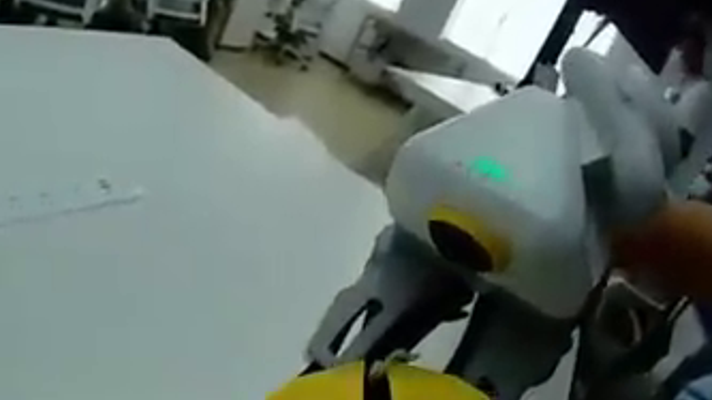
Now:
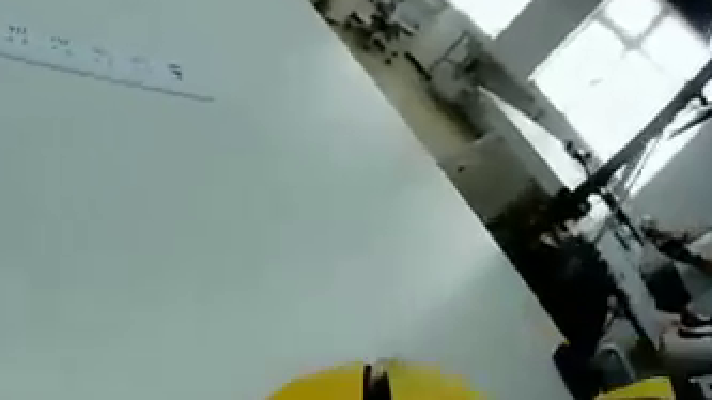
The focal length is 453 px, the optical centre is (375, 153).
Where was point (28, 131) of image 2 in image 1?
[24, 277]
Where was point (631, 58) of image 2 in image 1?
out of view
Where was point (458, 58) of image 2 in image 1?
[368, 41]
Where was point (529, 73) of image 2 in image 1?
[439, 32]
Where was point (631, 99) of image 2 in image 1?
[544, 24]
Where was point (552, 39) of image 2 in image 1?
out of view
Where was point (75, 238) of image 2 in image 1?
[85, 338]
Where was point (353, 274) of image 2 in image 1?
[291, 292]
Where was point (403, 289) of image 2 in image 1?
[336, 290]
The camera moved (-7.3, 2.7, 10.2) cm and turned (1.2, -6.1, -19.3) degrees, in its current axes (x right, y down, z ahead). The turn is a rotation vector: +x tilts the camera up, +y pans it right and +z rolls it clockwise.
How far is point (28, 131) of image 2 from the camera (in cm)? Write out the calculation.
In image 1: (24, 277)
Lens distortion: too large to triangulate
Estimated depth: about 23.6 cm
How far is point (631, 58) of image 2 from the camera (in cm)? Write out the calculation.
In image 1: out of view, so can't triangulate
Estimated depth: about 415.3 cm
